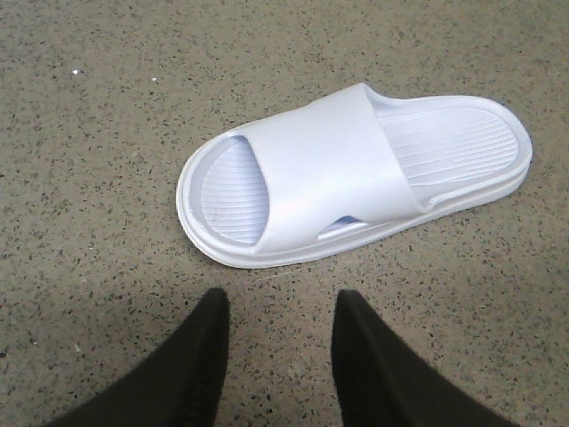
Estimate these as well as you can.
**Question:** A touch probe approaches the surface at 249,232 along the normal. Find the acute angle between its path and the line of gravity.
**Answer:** About 13°

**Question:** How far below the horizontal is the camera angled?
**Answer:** About 64°

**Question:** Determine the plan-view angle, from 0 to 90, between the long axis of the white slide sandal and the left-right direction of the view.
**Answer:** About 17°

